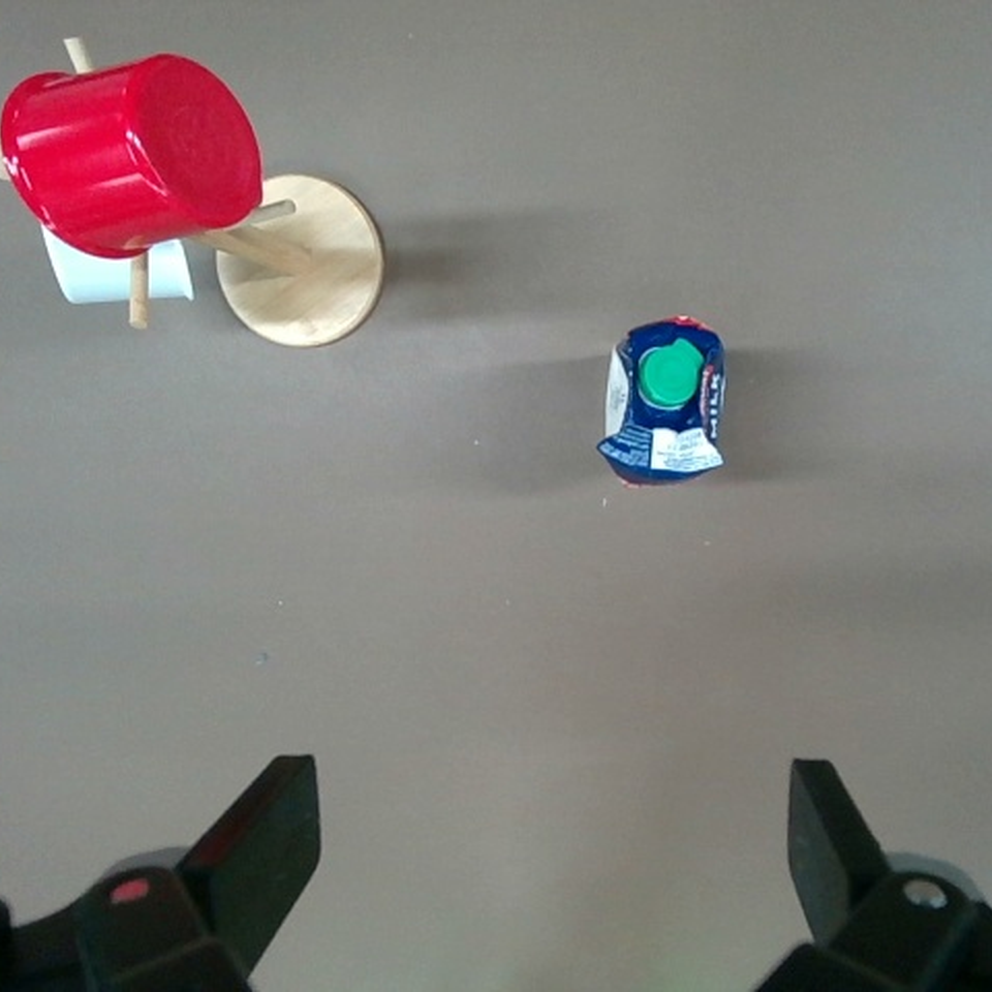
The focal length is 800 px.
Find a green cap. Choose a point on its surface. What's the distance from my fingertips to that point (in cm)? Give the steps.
Where the fingertips would meet: pixel (553, 807), depth ~ 16.4 cm
Green cap: pixel (668, 370), depth ~ 41.4 cm
Forward = object depth - fingertip depth = 41.4 - 16.4 = 25.0 cm
Right of the fingertips ~ 4.4 cm
Down from the fingertips ~ -13.1 cm
Total distance = sqrt(forward**2 + right**2 + down**2) = sqrt(25.0**2 + 4.4**2 + (-13.1)**2) = 28.6 cm
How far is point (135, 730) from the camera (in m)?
0.667
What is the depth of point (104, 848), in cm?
68.5
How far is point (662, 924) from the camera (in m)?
0.675
